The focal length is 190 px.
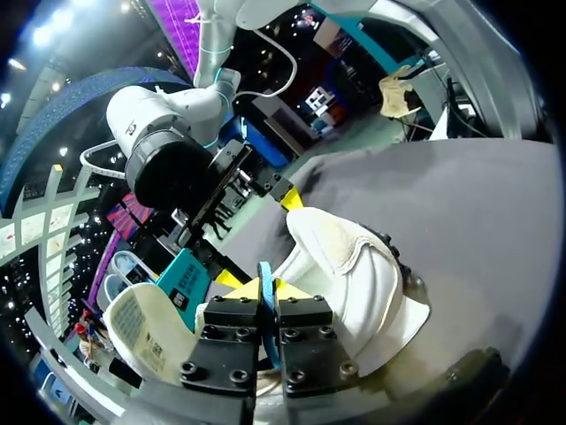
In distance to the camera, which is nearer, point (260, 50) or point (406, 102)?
point (406, 102)

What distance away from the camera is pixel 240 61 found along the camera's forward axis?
4.382 metres

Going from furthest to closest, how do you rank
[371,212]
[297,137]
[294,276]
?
[297,137] → [371,212] → [294,276]

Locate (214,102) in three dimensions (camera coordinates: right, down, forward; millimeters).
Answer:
(-112, -199, 286)

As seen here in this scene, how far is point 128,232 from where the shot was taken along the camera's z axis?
5046 millimetres

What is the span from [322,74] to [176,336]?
18.930 ft

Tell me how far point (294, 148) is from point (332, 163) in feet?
17.888

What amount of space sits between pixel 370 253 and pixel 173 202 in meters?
0.168

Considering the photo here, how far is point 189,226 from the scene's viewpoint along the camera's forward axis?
0.190 meters

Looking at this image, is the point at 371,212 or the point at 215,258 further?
the point at 371,212

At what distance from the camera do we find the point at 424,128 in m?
1.287

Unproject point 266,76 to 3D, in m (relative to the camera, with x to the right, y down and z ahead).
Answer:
(-0.299, -4.228, 4.749)

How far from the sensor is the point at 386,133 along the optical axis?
2.247 meters

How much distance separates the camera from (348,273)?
8.4cm

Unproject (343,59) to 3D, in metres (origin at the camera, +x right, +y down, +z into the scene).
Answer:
(1.730, -3.903, 3.388)

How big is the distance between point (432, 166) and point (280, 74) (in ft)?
19.889

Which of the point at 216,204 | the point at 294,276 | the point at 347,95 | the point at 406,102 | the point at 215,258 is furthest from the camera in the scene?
the point at 347,95

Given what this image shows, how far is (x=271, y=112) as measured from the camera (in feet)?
18.040

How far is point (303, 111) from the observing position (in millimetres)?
5224

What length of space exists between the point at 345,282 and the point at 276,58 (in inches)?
249.72

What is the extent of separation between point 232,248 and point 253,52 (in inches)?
241.20

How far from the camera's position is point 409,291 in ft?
0.377

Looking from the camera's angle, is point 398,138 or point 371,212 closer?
point 371,212
